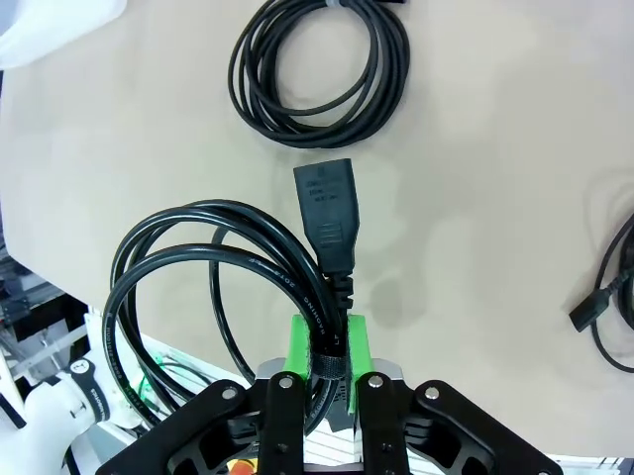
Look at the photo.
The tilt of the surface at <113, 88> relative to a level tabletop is 0 deg.
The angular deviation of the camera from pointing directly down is 26 deg.
